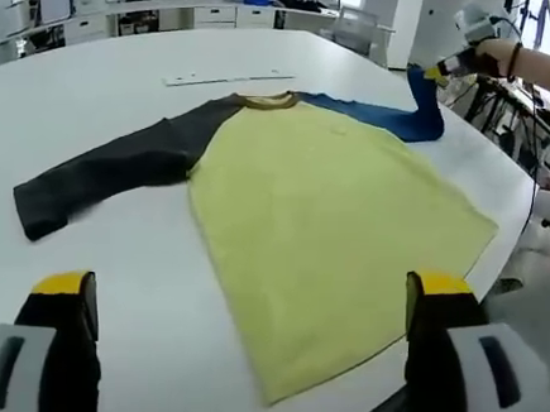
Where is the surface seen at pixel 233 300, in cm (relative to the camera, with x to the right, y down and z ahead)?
(-3.1, 7.6, 20.3)

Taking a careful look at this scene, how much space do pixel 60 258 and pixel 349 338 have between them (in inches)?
10.25

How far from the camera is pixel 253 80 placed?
52.0cm

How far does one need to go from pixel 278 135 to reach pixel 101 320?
1.035 feet

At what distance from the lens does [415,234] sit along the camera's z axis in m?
0.279

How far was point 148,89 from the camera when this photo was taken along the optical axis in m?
0.432

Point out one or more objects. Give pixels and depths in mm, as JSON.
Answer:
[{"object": "thin white strip", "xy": [230, 77], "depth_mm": 514}, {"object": "dark grey sleeve", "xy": [105, 173], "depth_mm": 249}, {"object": "blue sleeve", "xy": [378, 115], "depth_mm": 473}]

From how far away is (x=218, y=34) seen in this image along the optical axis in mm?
816

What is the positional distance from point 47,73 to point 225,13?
6.560 feet

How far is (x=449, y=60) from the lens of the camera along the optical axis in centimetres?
34.5

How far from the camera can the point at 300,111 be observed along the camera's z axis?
0.433 meters

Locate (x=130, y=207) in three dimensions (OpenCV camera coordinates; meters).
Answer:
(-0.145, 0.006, 0.244)

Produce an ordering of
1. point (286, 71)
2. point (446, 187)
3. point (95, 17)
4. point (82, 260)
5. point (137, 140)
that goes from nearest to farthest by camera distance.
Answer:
point (82, 260) < point (137, 140) < point (446, 187) < point (286, 71) < point (95, 17)

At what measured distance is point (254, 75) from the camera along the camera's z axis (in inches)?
21.29

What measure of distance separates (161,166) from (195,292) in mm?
151

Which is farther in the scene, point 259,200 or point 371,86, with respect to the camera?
point 371,86

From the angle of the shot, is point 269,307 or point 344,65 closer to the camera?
point 269,307

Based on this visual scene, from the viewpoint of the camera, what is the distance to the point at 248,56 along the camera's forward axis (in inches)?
25.40
